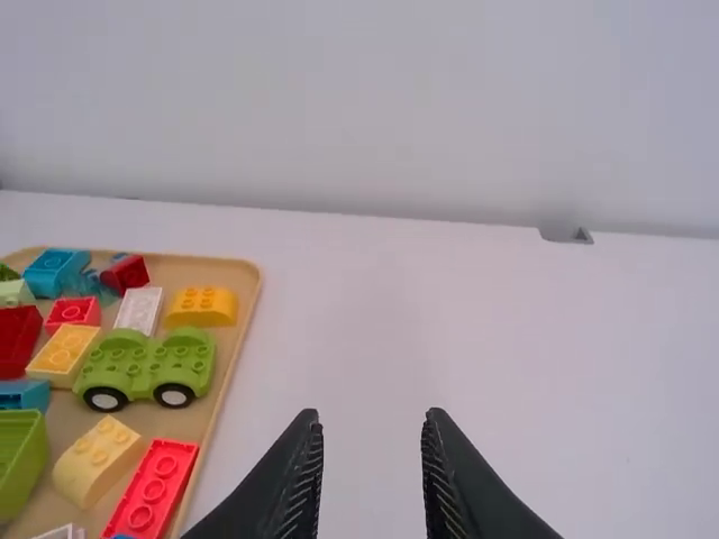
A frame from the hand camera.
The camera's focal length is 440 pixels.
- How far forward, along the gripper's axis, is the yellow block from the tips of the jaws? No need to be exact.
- 268 mm
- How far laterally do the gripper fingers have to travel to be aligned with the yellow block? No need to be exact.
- 149 mm to the left
